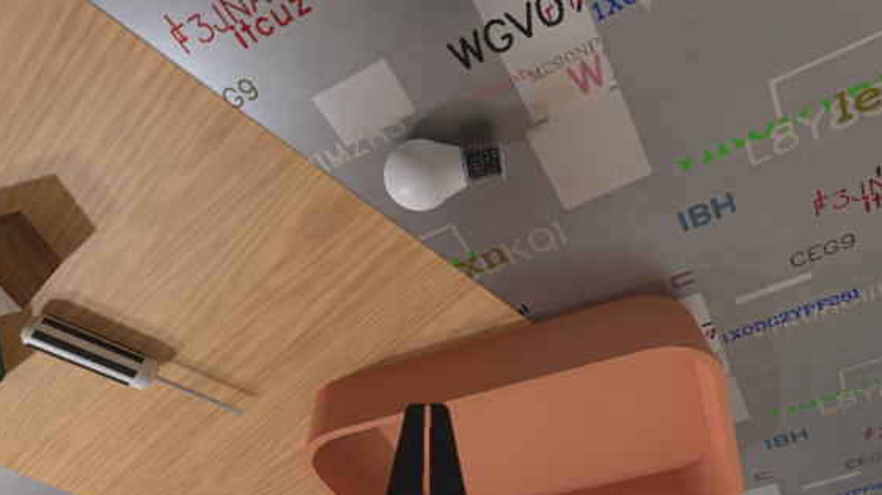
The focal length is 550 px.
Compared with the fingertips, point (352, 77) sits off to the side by 3.3 cm to the left.
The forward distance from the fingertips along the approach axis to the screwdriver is 13.2 cm.
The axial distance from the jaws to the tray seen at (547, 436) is 14.5 cm.
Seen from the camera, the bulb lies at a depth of 22.3 cm.
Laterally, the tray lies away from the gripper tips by 7.5 cm to the right.
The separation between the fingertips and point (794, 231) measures 24.8 cm.
